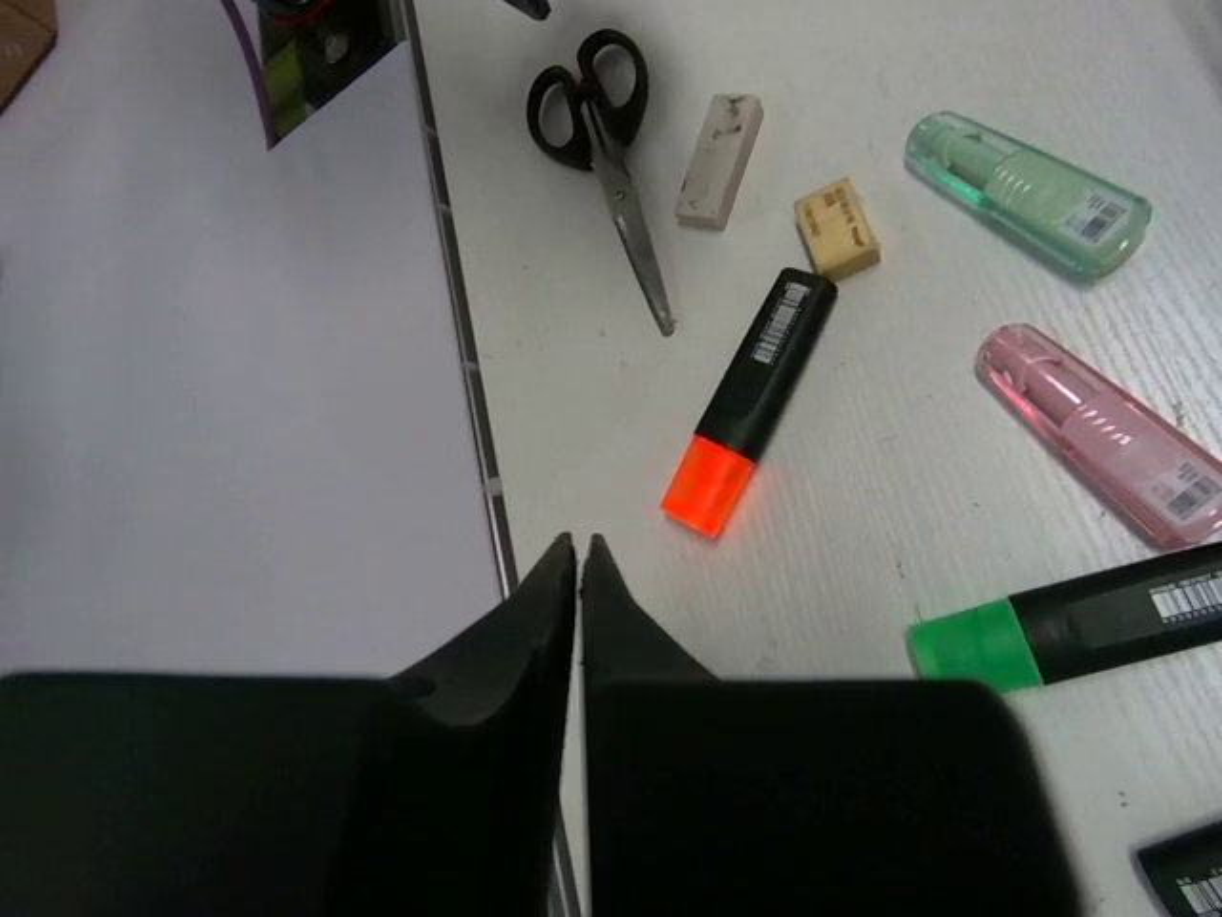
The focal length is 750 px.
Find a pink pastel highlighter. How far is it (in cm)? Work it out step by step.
Pixel: (1156, 476)
Opposite edges: (1074, 469), (1132, 397)
Apparent size = √((1132 − 1074)² + (469 − 397)²) = 92 px
Real size ≈ 2.6 cm
Distance = focal length × real size ÷ apparent size = 750 × 2.6 ÷ 92 = 21.2 cm
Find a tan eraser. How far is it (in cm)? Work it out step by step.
Pixel: (833, 228)
Opposite edges: (817, 192), (854, 272)
Apparent size = √((854 − 817)² + (272 − 192)²) = 88 px
Real size ≈ 3.4 cm
Distance = focal length × real size ÷ apparent size = 750 × 3.4 ÷ 88 = 29.0 cm
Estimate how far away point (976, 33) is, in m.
0.274
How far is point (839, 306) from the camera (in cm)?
28.2
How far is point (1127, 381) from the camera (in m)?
0.233
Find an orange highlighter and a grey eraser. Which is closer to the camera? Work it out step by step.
Orange highlighter: at (736, 428), depth ≈ 27.8 cm
Grey eraser: at (736, 115), depth ≈ 30.6 cm
Compare the depths: 27.8 < 30.6
Closer to the camera: orange highlighter
